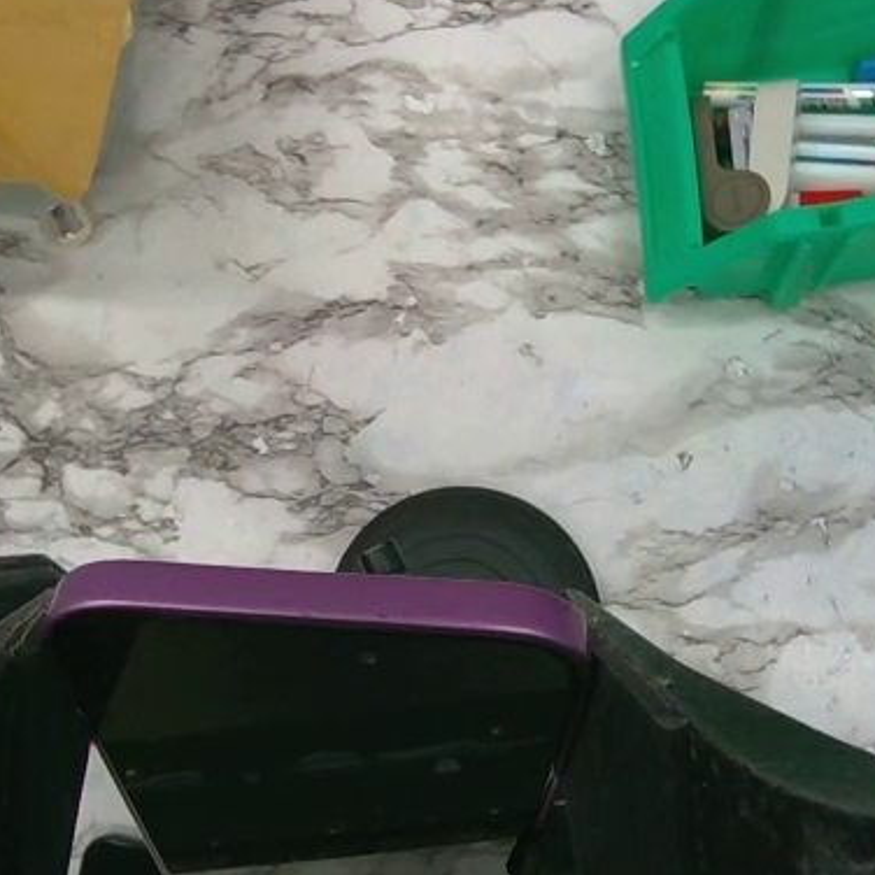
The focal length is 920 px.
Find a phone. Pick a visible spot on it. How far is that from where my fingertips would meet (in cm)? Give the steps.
Where the fingertips would meet: at (320, 615), depth ≈ 14.9 cm
Phone: at (331, 745), depth ≈ 13.3 cm
Forward = object depth - fingertip depth = 13.3 - 14.9 = -1.6 cm
Right of the fingertips ≈ 0.2 cm
Down from the fingertips ≈ 1.7 cm
Distance = sqrt(forward^2 + right^2 + down^2) = sqrt((-1.6)^2 + 0.2^2 + 1.7^2) = 2.3 cm
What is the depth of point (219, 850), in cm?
16.6
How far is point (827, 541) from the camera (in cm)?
36.3
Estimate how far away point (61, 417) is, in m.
0.446
